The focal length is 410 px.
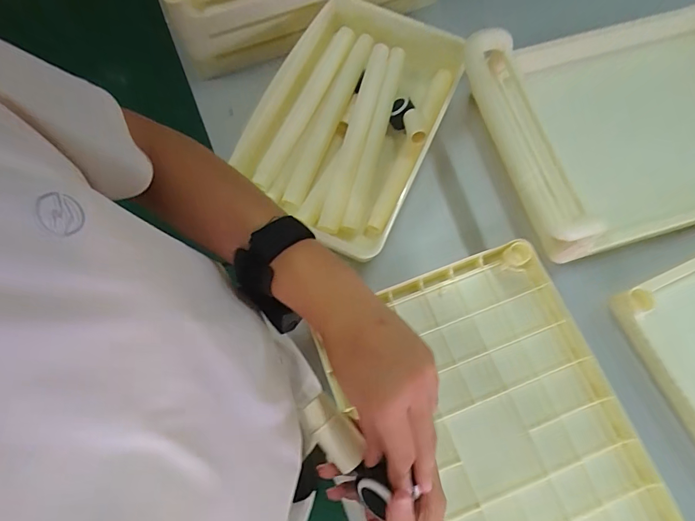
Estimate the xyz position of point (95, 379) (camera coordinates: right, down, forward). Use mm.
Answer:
(-105, 49, 170)

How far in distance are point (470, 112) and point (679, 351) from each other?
469 millimetres

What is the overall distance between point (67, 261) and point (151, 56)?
2.400 feet

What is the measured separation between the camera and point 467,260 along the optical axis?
60.1cm

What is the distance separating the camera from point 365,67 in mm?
656

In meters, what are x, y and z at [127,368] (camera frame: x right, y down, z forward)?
(-0.097, 0.048, 0.181)

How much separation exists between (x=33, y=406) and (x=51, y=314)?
1.36 inches

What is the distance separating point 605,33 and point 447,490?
2.330 ft

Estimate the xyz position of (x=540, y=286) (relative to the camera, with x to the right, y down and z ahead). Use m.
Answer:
(0.276, 0.037, 0.588)

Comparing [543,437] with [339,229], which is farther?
[339,229]

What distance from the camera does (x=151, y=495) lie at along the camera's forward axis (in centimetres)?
17.5

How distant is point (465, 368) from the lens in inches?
21.90

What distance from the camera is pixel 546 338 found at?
56.4 cm

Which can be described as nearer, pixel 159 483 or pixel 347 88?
pixel 159 483

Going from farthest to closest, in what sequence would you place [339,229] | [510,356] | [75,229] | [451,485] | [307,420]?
[339,229] → [510,356] → [451,485] → [307,420] → [75,229]

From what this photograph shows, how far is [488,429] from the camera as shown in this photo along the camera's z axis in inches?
20.89

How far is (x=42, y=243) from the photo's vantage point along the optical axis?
0.165m

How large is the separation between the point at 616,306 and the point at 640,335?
0.048 meters

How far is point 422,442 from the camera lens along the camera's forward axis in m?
0.279

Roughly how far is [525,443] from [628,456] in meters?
0.125

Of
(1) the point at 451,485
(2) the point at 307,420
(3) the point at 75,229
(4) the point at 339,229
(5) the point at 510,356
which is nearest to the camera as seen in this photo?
(3) the point at 75,229

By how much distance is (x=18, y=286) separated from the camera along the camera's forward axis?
155 millimetres

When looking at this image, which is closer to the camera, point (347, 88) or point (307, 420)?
point (307, 420)
